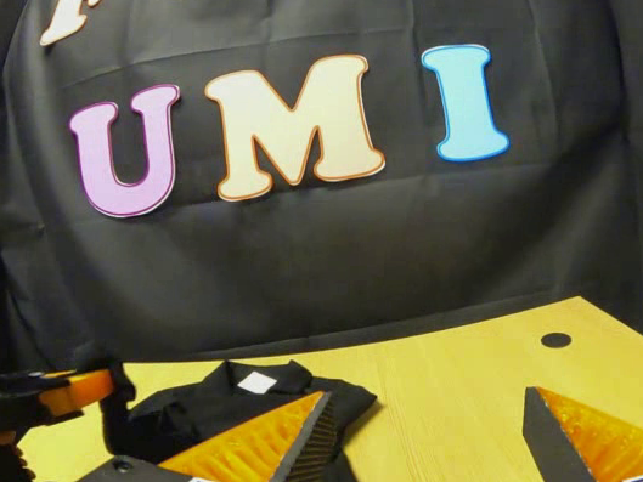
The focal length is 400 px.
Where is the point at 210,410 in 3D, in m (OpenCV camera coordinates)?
(-0.171, 0.267, 0.510)

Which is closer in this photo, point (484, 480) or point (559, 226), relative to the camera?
point (484, 480)

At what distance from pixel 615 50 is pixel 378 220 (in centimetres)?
81.4

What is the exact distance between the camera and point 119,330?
0.829 metres

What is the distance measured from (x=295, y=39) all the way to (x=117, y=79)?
422 mm

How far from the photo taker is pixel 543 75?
2.451ft

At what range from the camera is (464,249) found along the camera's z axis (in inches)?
32.28

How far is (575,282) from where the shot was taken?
0.840 meters

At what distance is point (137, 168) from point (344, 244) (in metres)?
0.487

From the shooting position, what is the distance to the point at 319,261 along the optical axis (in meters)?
0.823

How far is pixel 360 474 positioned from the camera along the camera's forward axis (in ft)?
1.246

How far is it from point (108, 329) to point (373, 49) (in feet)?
3.013

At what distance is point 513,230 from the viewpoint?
81.2cm

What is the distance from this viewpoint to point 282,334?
2.801ft

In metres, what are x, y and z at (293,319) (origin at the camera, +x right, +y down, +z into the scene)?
(-0.064, 0.189, 0.848)

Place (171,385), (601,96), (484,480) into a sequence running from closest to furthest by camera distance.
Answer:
(484,480) → (171,385) → (601,96)

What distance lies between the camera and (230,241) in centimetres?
81.5

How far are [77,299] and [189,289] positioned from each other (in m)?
0.306

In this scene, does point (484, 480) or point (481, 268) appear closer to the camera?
point (484, 480)

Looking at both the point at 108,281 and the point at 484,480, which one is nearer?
the point at 484,480

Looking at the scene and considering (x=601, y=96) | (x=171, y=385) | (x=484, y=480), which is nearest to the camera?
(x=484, y=480)

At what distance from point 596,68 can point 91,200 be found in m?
1.246

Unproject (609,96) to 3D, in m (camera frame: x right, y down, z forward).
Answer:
(0.687, -0.427, 0.746)
